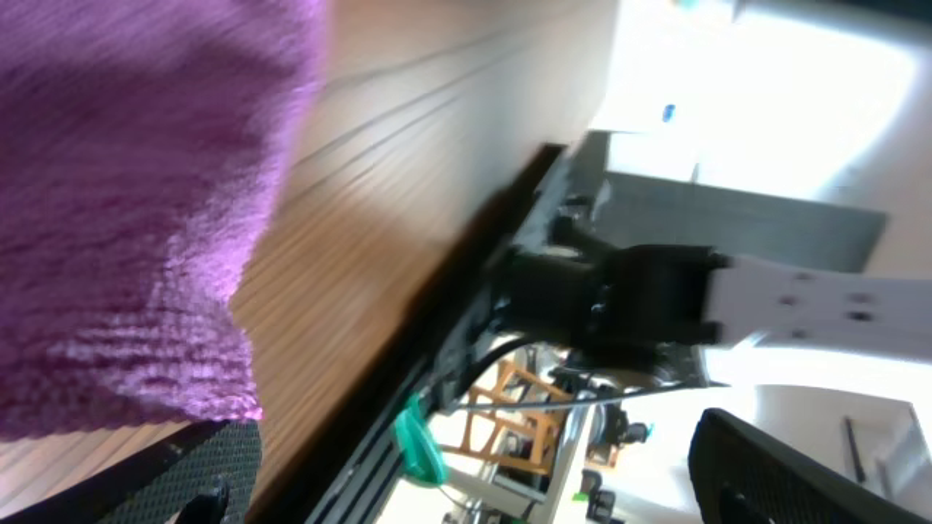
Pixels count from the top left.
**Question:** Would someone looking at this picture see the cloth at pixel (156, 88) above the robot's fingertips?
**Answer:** Yes.

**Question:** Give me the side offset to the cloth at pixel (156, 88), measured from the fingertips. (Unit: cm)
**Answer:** Left 8.1cm.

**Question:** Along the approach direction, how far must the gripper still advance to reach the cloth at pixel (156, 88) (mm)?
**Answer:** Approx. 59mm.

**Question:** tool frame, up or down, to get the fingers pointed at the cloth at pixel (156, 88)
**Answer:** Up.

